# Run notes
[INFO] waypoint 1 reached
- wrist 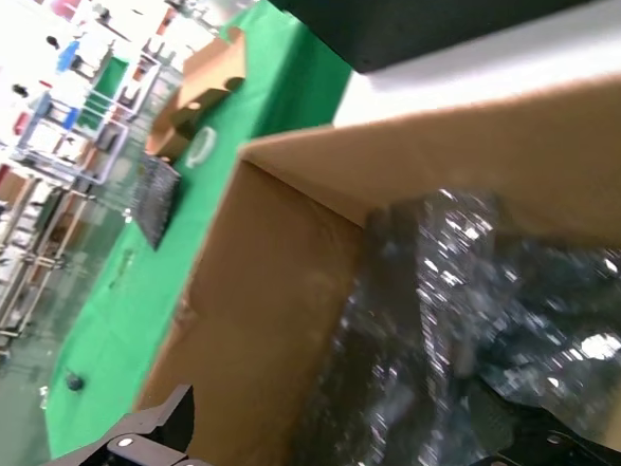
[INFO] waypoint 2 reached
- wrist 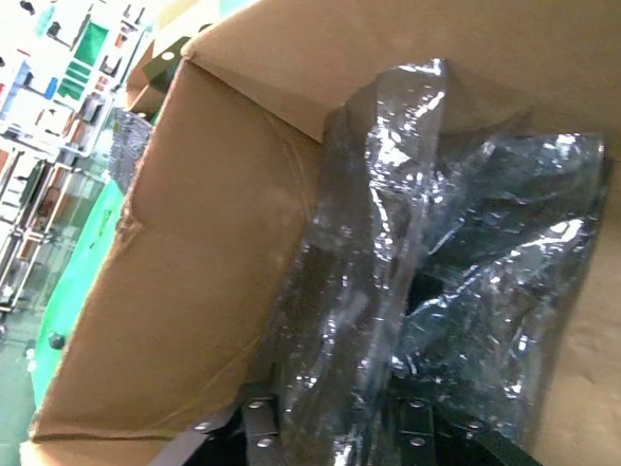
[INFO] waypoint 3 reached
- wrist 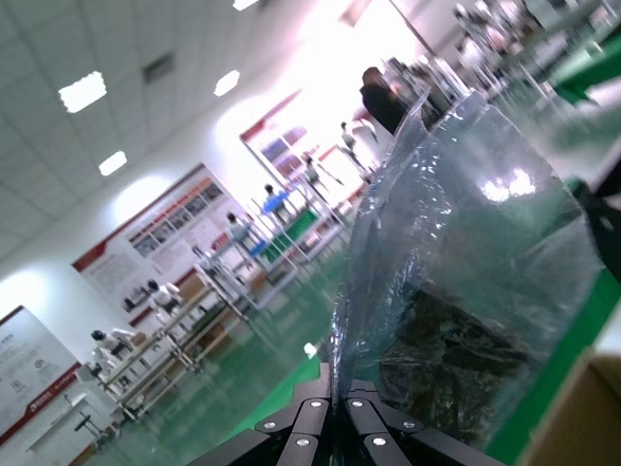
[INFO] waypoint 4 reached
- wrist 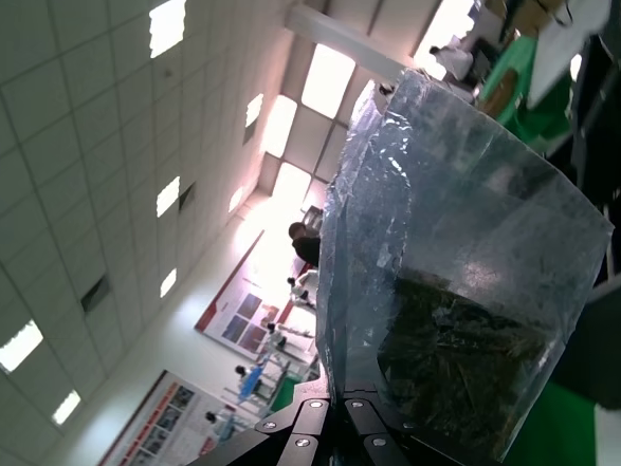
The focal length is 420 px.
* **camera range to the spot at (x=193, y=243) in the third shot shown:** 26.0 feet
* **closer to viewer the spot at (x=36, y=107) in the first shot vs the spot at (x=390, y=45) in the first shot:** The spot at (x=390, y=45) in the first shot
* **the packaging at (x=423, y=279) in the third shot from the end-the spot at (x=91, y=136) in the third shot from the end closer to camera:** The packaging at (x=423, y=279) in the third shot from the end
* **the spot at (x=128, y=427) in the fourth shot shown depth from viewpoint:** 23.9 feet
